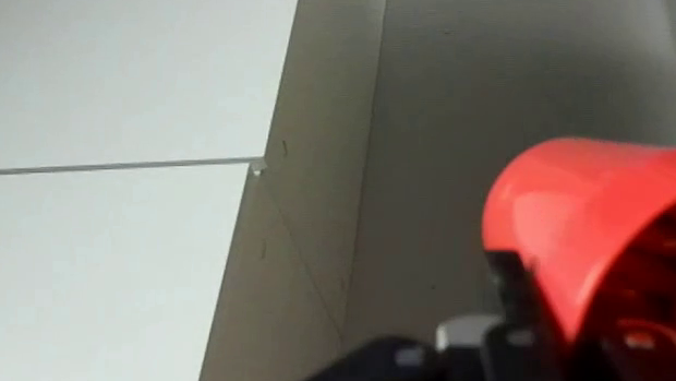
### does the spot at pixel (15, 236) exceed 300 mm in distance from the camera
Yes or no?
Yes

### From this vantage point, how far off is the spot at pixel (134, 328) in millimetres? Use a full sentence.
The depth of the spot at pixel (134, 328) is 497 mm.

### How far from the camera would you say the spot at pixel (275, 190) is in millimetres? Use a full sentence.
Relative to the camera, the spot at pixel (275, 190) sits at a depth of 594 mm.

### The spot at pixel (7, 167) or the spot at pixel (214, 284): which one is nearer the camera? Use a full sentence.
Between the spot at pixel (214, 284) and the spot at pixel (7, 167), the nearer to the camera turns out to be the spot at pixel (214, 284).

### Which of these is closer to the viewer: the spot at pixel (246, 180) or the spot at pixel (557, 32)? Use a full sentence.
Between the spot at pixel (246, 180) and the spot at pixel (557, 32), the one more in the foreground is the spot at pixel (246, 180).

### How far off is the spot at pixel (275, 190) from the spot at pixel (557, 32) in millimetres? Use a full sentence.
A string stretched from the spot at pixel (557, 32) to the spot at pixel (275, 190) would measure 477 mm.

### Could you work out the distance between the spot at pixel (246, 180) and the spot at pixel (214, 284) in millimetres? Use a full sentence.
The distance separating the spot at pixel (246, 180) and the spot at pixel (214, 284) is roughly 85 mm.

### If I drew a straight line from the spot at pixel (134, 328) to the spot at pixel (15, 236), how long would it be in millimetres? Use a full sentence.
The 3D distance between the spot at pixel (134, 328) and the spot at pixel (15, 236) comes to 133 mm.

